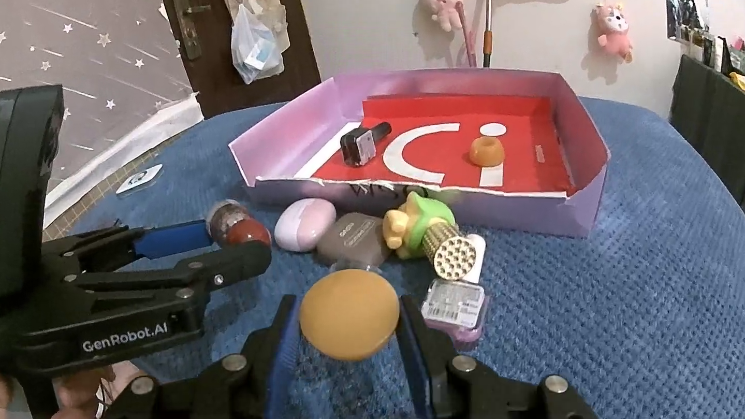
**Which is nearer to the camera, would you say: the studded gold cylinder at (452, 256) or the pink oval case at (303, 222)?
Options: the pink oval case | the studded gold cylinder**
the studded gold cylinder

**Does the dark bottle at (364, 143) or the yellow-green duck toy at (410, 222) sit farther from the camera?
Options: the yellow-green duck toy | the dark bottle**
the dark bottle

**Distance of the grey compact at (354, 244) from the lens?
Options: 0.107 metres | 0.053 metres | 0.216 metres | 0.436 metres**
0.216 metres

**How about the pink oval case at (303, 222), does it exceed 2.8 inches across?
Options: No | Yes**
No

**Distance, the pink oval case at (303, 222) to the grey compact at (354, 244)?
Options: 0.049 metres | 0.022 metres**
0.049 metres

